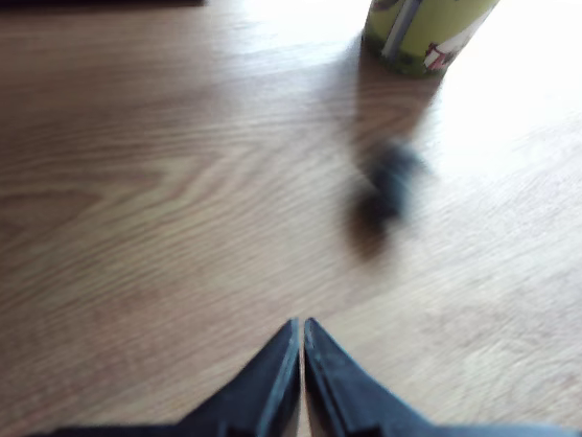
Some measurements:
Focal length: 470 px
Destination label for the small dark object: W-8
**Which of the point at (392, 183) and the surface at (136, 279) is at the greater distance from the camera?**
The more distant is the point at (392, 183).

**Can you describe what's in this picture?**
My dark gripper fingers are over a wood-grained surface with a small blurry dark object on it, and part of a patterned container shows at the top.

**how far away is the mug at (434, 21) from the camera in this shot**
I'd estimate 30.3 cm.

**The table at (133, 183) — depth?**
25.1 cm, roughly.

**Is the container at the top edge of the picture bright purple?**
No, it's mostly green.

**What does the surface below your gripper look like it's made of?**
Wood or wood-effect laminate.

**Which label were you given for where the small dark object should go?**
The small dark object should go to W-8.

